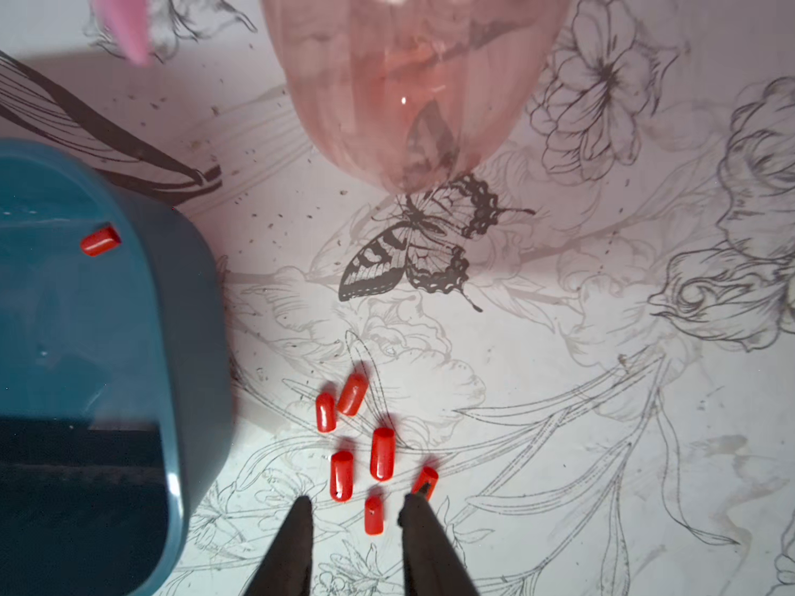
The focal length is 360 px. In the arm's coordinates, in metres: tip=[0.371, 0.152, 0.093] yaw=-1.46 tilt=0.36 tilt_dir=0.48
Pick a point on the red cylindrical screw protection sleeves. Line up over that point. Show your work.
Red cylindrical screw protection sleeves: at (381, 453)
Going straight down, the gripper lands at: (384, 398)
Gap right in the image ≈ 0.000 m
Gap up in the image ≈ -0.023 m
Image right, in the arm's axes = (cos(yaw), sin(yaw)) = (cos(-1.46), sin(-1.46)) = (0.111, -0.994)
Image up, in the arm's axes = (-sin(yaw), cos(yaw)) = (0.994, 0.111)
Move = gap right * image right + gap up * image up = 0.000 * (0.111, -0.994) + (-0.023) * (0.994, 0.111) = (-0.023, -0.003) m
Goal = tip + move = (0.371, 0.152) + (-0.023, -0.003) = (0.348, 0.149) m
Distance to move = sqrt((-0.023)^2 + (-0.003)^2) = 0.023 m
Lined up before the move (within 0.02 m)? 0.023 >= 0.02, so no
